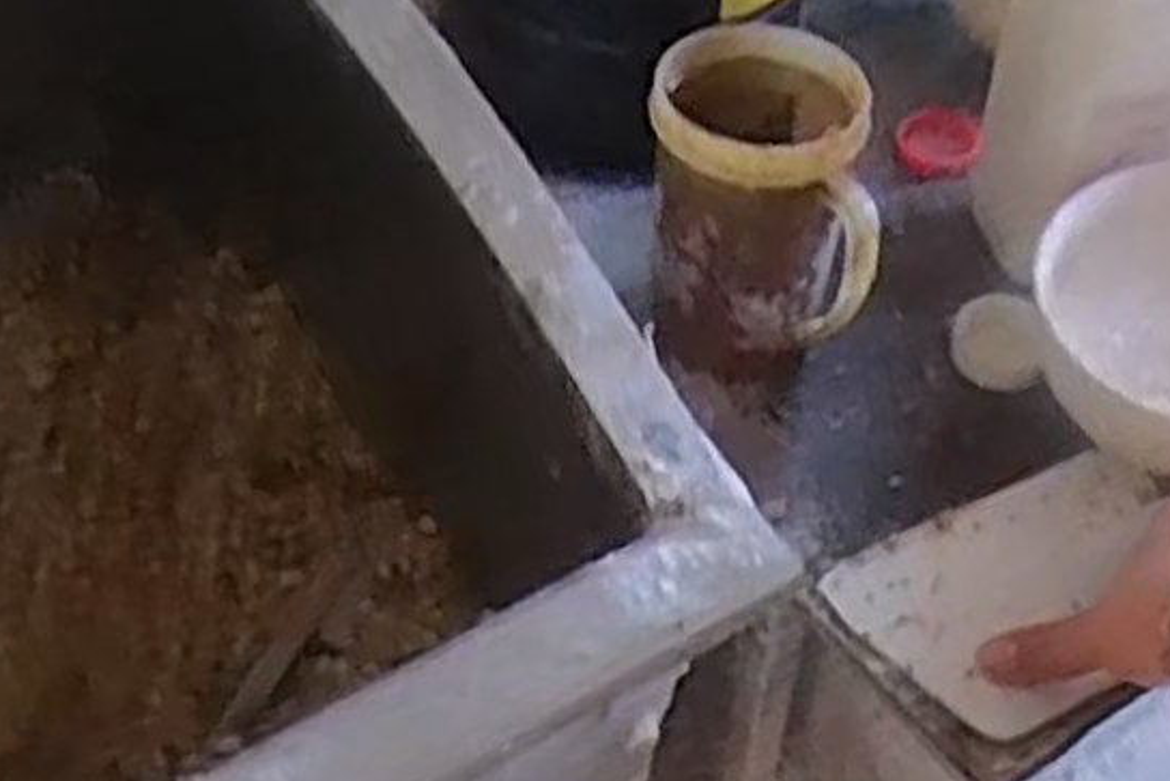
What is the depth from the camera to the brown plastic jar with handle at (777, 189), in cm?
64.9
